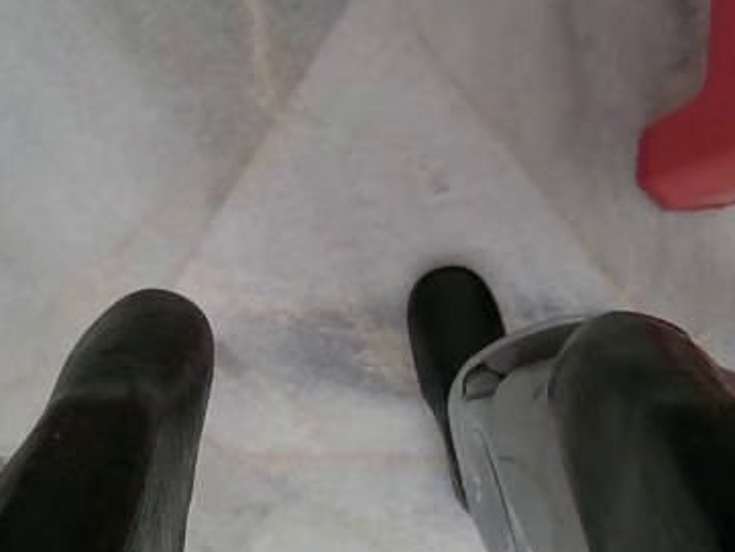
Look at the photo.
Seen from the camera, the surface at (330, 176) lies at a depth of 0.642m.
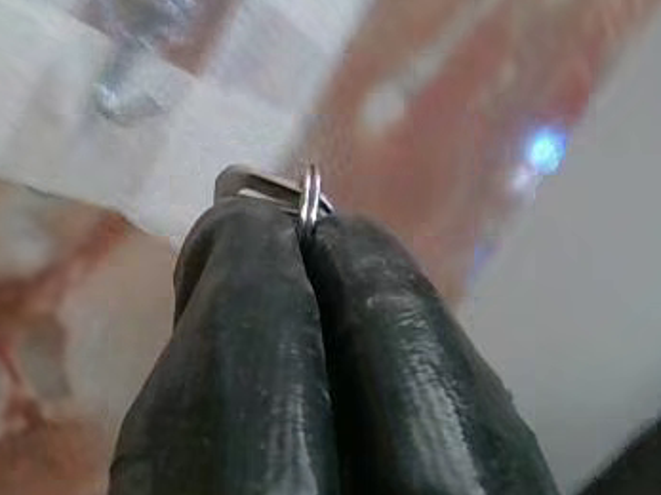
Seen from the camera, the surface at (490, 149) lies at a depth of 0.251m.
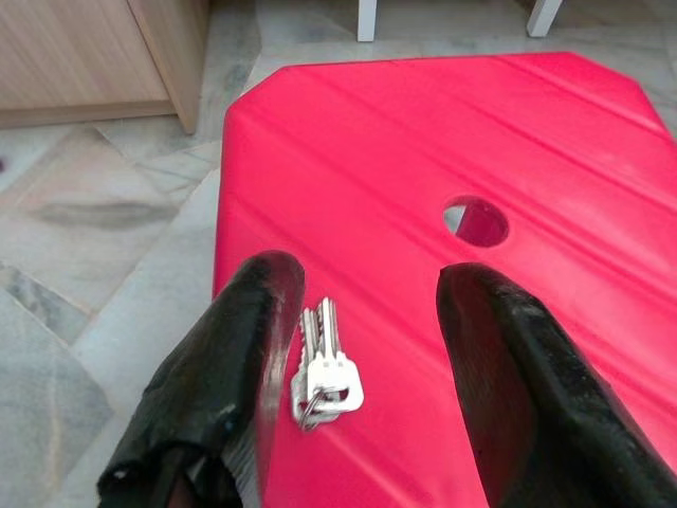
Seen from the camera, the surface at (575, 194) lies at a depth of 0.231m.
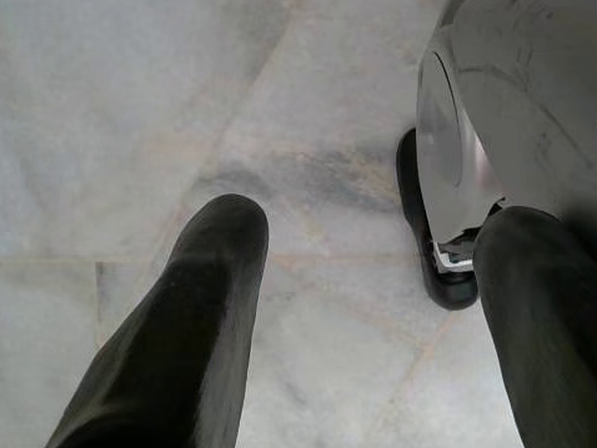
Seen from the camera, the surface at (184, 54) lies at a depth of 0.576m.
